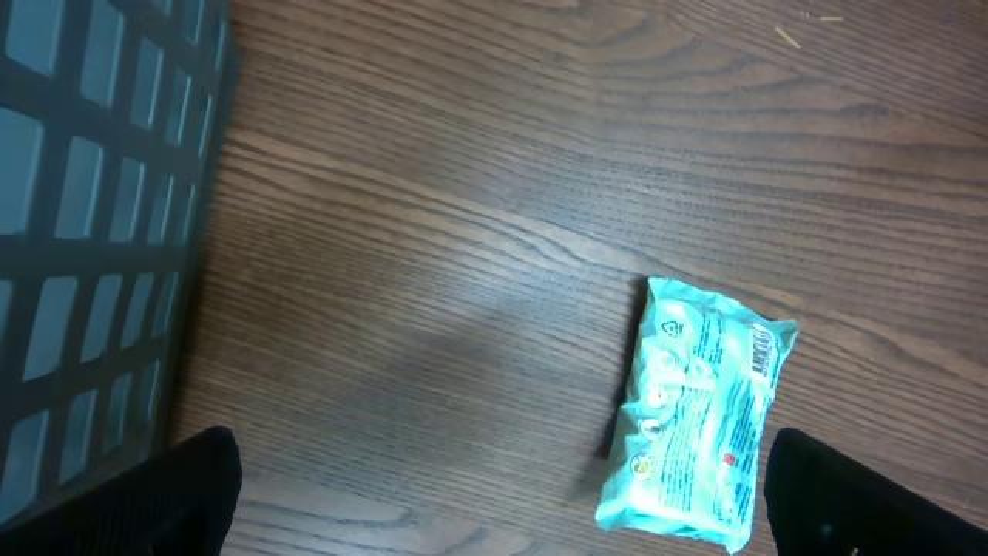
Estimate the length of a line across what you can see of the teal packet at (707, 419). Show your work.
Real size: about 6.8 cm
Endpoints: (626, 401), (761, 432)
Size in pixels = sqrt((761 - 626)^2 + (432 - 401)^2) = 139 px
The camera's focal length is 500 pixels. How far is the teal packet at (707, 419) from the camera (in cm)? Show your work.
Distance from the camera = focal length * real size / size in pixels = 500 * 6.8 / 139 = 24.5 cm
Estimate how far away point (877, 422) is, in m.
0.286
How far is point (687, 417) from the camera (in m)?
0.248
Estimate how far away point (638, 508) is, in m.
0.240
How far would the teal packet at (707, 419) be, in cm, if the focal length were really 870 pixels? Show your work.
Distance from the camera = focal length * real size / size in pixels = 870 * 6.8 / 139 = 42.6 cm
